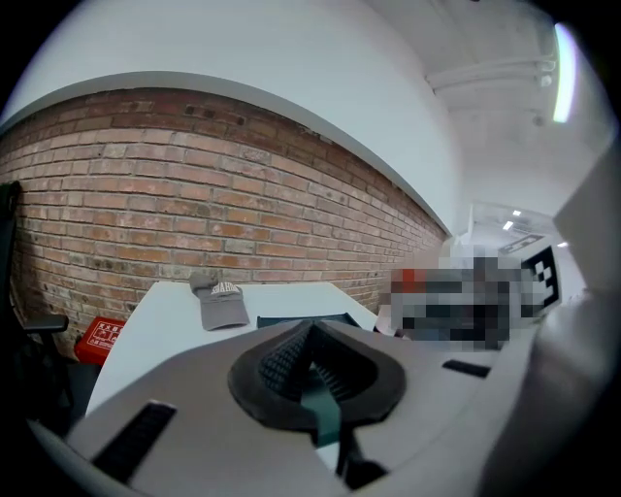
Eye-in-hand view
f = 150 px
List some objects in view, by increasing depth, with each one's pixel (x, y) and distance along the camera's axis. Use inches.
- dark green object: [262, 322]; 11.5 in
- gray baseball cap: [222, 305]; 13.2 in

